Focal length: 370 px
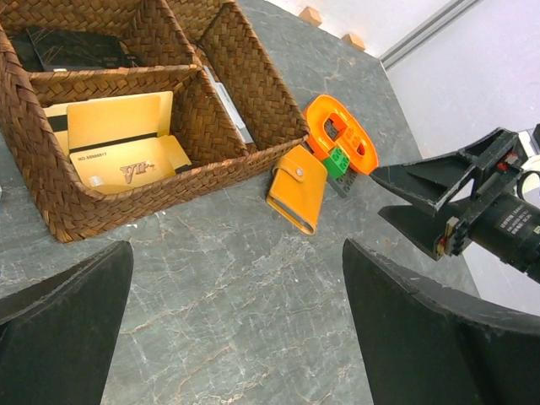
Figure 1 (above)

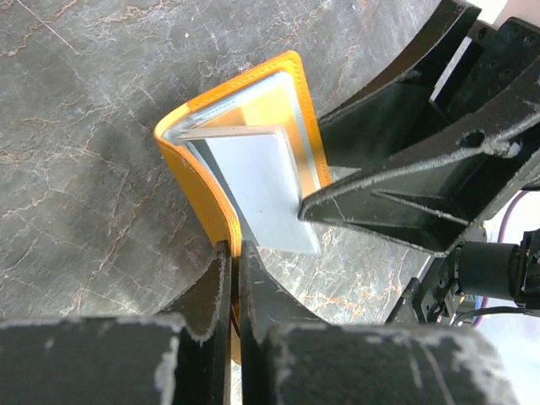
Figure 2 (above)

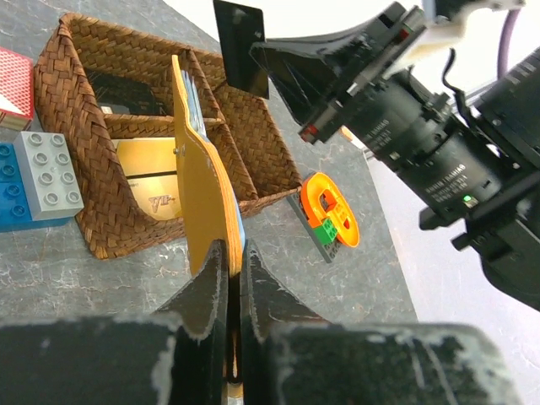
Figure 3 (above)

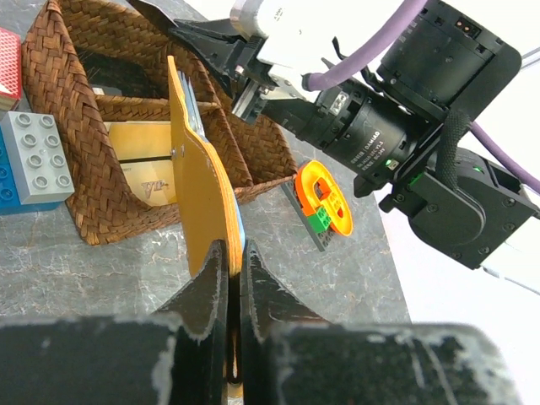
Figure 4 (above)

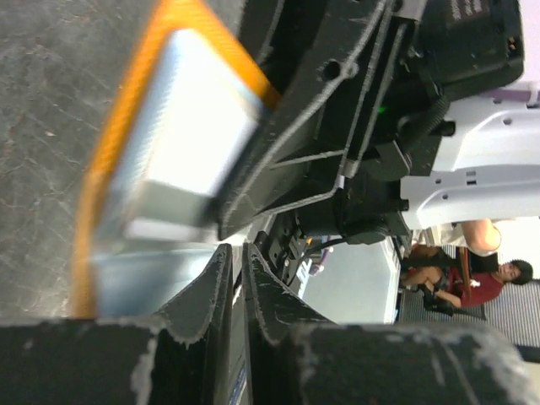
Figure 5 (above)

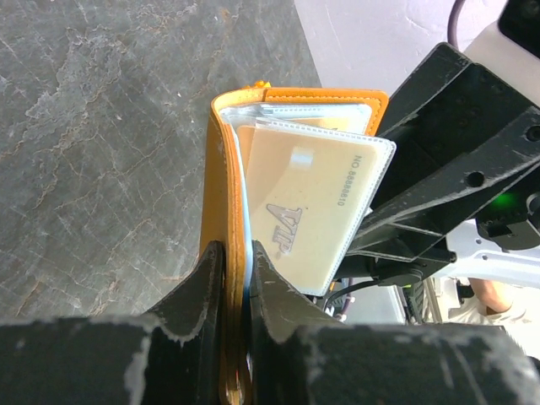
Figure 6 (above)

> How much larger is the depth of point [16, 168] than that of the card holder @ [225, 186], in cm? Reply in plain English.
Roughly 5.8 cm.
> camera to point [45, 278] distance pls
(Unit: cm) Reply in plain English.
Its depth is about 17.5 cm.
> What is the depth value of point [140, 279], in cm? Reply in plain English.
Approximately 22.9 cm.
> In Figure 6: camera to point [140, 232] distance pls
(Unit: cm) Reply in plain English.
It's 23.5 cm away.
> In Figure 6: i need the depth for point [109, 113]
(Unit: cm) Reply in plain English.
About 22.7 cm.
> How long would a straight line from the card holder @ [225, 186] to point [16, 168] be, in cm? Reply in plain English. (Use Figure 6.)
Looks like 12.7 cm.
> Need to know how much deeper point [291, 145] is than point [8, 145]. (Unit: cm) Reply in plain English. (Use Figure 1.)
Close to 10.7 cm.
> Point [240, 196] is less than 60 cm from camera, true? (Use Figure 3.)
yep
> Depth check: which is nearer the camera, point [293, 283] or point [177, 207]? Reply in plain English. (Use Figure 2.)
Point [177, 207], by the look of it.
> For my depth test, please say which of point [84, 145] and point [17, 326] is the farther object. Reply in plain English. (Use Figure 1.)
I'd go with point [84, 145].
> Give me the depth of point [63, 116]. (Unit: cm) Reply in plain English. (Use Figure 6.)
Estimated at 19.8 cm.
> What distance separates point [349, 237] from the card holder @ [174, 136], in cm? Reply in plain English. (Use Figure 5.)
Close to 35.4 cm.
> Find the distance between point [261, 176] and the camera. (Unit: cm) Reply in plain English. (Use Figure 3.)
Somewhere near 49.8 cm.
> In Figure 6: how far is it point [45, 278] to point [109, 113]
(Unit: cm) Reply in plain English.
About 10.9 cm, straight-line.
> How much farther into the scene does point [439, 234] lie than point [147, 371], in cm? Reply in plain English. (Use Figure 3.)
Roughly 82.5 cm farther from the camera.
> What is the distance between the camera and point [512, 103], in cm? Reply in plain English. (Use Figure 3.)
Maybe 23.4 cm.
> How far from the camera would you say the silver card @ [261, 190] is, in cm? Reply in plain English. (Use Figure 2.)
It's about 17.1 cm away.
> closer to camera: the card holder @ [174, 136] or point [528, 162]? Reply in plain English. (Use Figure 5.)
the card holder @ [174, 136]
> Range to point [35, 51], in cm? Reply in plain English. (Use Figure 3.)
About 33.0 cm from the camera.
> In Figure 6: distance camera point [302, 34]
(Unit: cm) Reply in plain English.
It's roughly 59.7 cm from the lens.
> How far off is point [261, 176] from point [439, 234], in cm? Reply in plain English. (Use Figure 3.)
That's roughly 54.3 cm.
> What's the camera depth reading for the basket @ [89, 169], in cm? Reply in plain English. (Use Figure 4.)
About 26.3 cm from the camera.
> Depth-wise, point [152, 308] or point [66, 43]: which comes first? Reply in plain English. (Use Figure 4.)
Closer: point [66, 43]
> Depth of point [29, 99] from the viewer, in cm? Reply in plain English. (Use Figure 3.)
Depth: 28.4 cm.
